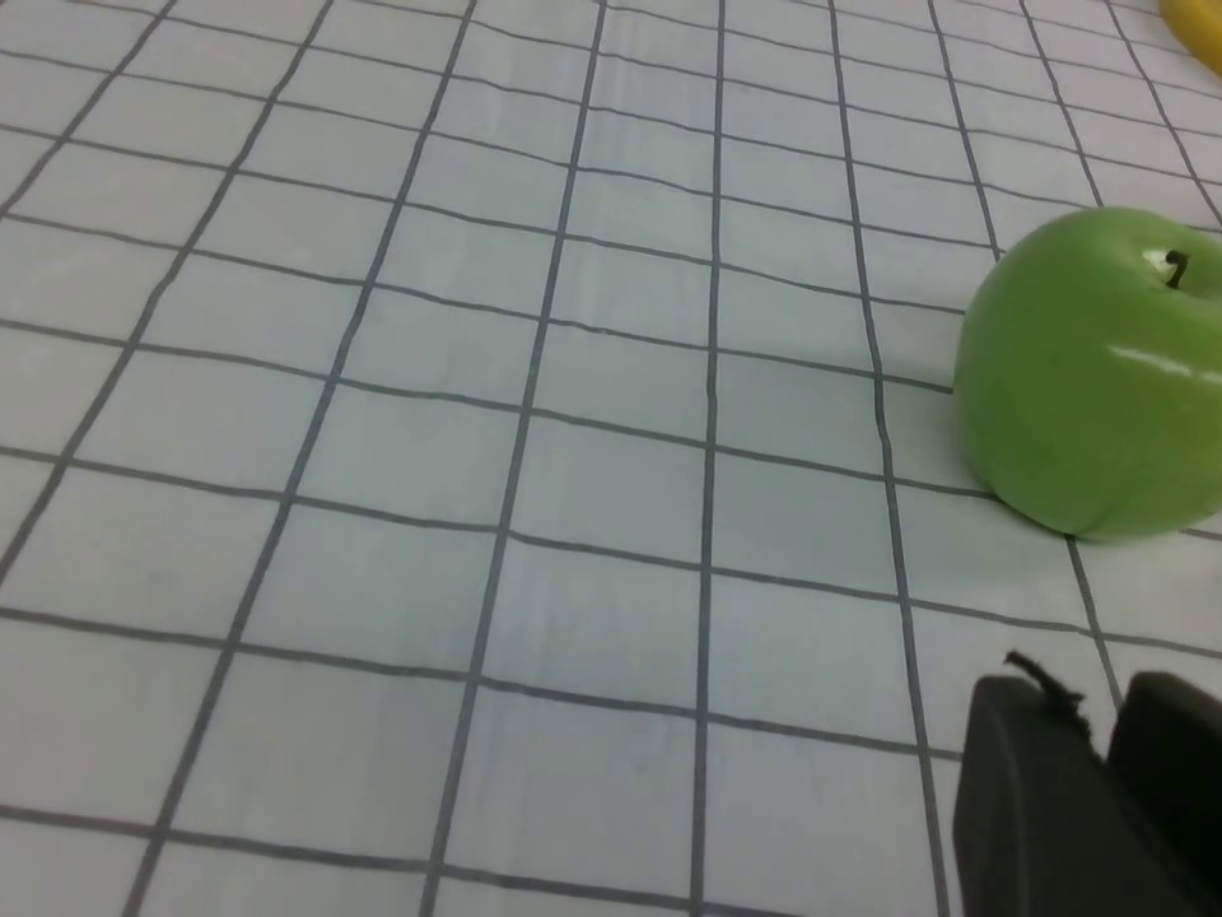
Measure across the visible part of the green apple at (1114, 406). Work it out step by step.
Physical span ≈ 7.9 cm
Edges: (1064, 532), (1186, 227)
Apparent span = √((1186 − 1064)² + (532 − 227)²) = 328 px
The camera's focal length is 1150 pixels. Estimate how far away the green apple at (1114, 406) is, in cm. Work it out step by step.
Distance from the camera = focal length × physical span / apparent span = 1150 × 7.9 / 328 = 27.7 cm
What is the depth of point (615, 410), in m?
0.300
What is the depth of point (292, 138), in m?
0.356
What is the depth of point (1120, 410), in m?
0.262
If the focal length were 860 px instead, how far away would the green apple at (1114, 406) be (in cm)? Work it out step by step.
Distance from the camera = focal length × physical span / apparent span = 860 × 7.9 / 328 = 20.7 cm
